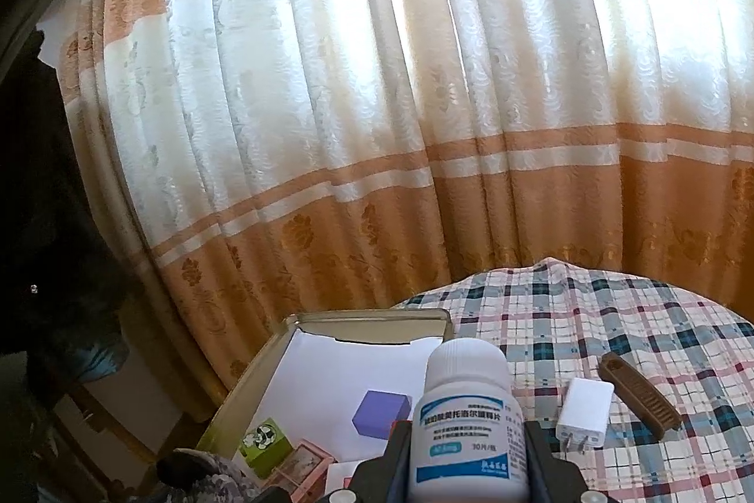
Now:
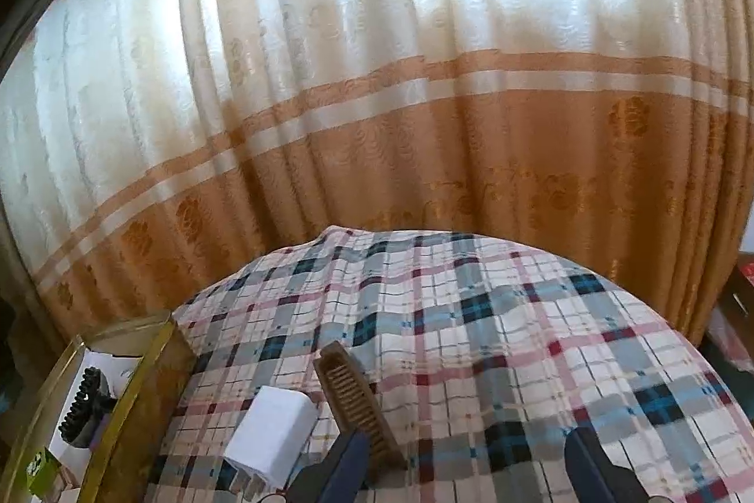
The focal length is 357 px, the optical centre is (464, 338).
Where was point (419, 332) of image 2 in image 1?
[656, 351]
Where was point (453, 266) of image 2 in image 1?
[664, 307]
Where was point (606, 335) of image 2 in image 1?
out of view
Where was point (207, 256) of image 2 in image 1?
[383, 258]
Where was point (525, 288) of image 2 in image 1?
[714, 328]
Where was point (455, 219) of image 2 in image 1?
[621, 261]
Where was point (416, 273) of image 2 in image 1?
[640, 309]
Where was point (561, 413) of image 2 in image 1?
[748, 403]
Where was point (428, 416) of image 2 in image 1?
[681, 401]
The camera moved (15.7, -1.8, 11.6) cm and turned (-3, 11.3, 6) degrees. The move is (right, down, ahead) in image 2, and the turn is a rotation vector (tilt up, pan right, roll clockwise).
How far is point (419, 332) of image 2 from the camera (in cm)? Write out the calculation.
In image 1: (656, 351)
Lens distortion: too large to triangulate
Depth by eye ≈ 23.5 cm
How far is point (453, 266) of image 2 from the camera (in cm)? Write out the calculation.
In image 1: (664, 307)
Lens distortion: too large to triangulate
Depth by eye ≈ 28.1 cm
